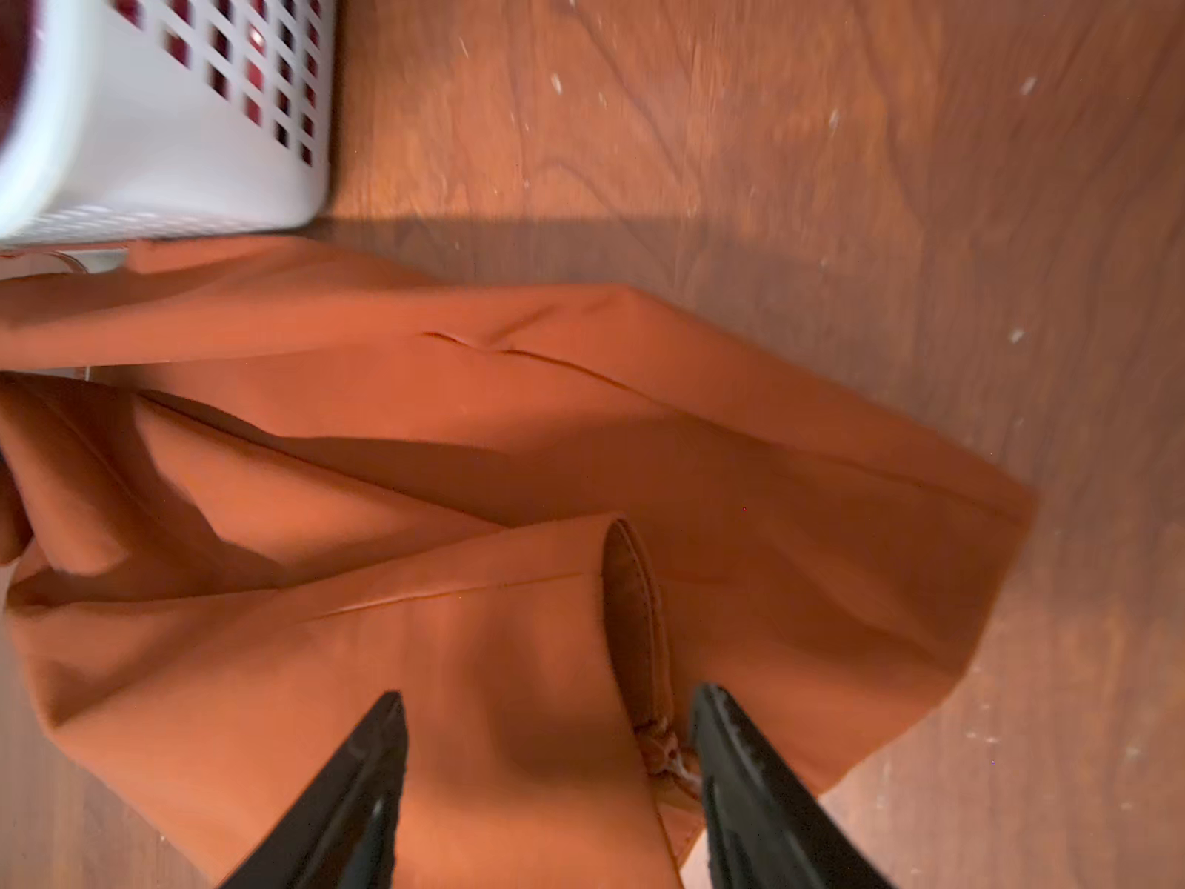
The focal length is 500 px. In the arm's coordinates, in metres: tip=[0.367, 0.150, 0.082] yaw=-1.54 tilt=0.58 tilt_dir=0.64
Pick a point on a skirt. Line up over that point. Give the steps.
Skirt: at (486, 431)
Spot straight below the gripper: (643, 607)
Gap right in the picture ≈ -0.056 m
Gap up in the picture ≈ 0.054 m
Picture right, in the arm's axes = (cos(yaw), sin(yaw)) = (cos(-1.54), sin(-1.54)) = (0.031, -1.000)
Picture up, in the arm's axes = (-sin(yaw), cos(yaw)) = (1.000, 0.031)
Move = gap right * picture right + gap up * picture up = -0.056 * (0.031, -1.000) + 0.054 * (1.000, 0.031) = (0.052, 0.058) m
Target = tip + move = (0.367, 0.150) + (0.052, 0.058) = (0.419, 0.208) m
Length of the move = sqrt(0.052^2 + 0.058^2) = 0.078 m
Lined up to begin with (within 0.02 m)? 0.078 >= 0.02, so no
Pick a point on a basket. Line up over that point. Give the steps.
Basket: at (122, 153)
Spot straight below the gripper: (643, 607)
Gap right in the picture ≈ -0.119 m
Gap up in the picture ≈ 0.120 m
Picture right, in the arm's axes = (cos(yaw), sin(yaw)) = (cos(-1.54), sin(-1.54)) = (0.031, -1.000)
Picture up, in the arm's axes = (-sin(yaw), cos(yaw)) = (1.000, 0.031)
Move = gap right * picture right + gap up * picture up = -0.119 * (0.031, -1.000) + 0.120 * (1.000, 0.031) = (0.116, 0.123) m
Target = tip + move = (0.367, 0.150) + (0.116, 0.123) = (0.483, 0.273) m
Length of the move = sqrt(0.116^2 + 0.123^2) = 0.169 m
Lined up to begin with (within 0.02 m)? 0.169 >= 0.02, so no
